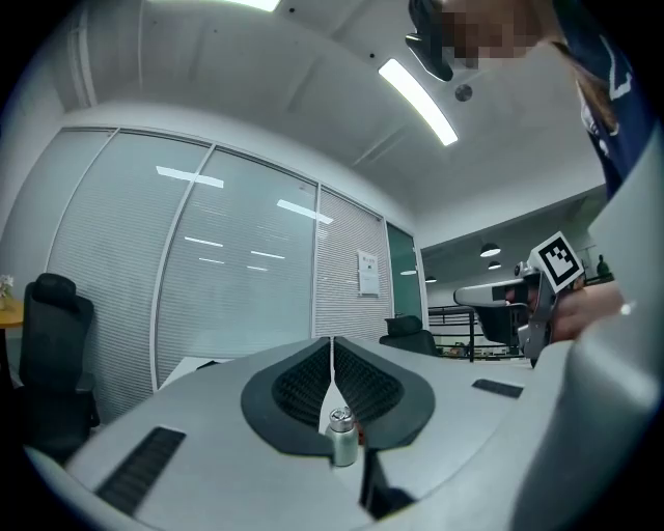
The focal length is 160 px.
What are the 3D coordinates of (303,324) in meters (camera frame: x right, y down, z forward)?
(-0.211, 0.484, 1.155)

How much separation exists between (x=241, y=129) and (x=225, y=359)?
2.026 m

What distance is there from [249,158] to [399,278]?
2293 millimetres

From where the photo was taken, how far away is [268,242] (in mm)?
1149

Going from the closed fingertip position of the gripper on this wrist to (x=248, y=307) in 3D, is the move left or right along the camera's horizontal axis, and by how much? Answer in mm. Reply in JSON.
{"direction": "left", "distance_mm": 559}

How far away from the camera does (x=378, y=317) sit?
164.7cm

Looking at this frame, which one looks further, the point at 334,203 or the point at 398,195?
the point at 398,195

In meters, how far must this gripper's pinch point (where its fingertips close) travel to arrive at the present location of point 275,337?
1.092

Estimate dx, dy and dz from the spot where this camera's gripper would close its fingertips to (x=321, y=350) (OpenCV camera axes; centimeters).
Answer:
(-1.4, 0.3, -1.9)

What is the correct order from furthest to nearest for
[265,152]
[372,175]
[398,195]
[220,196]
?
[398,195] → [372,175] → [265,152] → [220,196]

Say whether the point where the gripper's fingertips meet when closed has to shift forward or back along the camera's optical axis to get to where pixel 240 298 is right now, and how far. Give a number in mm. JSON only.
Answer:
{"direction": "forward", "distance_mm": 832}

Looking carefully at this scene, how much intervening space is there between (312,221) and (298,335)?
3.288ft

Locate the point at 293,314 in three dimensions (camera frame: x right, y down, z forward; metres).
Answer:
(-0.283, 0.400, 1.128)

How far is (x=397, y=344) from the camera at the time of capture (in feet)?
3.352

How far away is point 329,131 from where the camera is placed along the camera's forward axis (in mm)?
1959

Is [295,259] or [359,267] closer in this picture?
[295,259]

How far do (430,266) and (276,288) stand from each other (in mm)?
3750

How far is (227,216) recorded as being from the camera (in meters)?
1.000

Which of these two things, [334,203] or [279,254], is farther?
[334,203]

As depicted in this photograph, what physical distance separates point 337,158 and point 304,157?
0.586m

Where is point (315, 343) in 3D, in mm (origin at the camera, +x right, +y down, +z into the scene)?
(-10, 54, 95)

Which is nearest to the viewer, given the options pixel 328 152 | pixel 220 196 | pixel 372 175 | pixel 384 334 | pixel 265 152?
pixel 220 196

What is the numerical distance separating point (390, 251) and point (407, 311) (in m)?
0.894

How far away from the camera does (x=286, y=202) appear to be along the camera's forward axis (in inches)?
52.16

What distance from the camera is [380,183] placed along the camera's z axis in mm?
2453

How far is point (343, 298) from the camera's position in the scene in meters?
1.443

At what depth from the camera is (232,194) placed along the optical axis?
105.0cm
